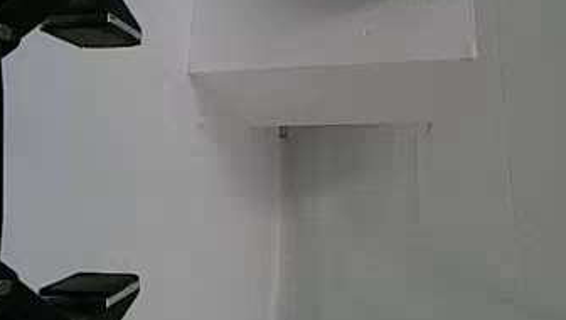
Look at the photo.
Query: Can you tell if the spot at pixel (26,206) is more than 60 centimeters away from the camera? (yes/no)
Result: No
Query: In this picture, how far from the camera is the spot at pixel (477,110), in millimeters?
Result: About 959 millimeters from the camera.
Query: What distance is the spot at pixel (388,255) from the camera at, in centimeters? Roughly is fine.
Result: Its depth is about 93 centimeters.
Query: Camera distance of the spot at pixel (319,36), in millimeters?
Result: It's about 498 millimeters away.
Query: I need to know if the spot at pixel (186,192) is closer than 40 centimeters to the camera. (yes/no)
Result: No
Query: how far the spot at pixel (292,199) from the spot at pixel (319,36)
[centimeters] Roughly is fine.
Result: About 59 centimeters apart.
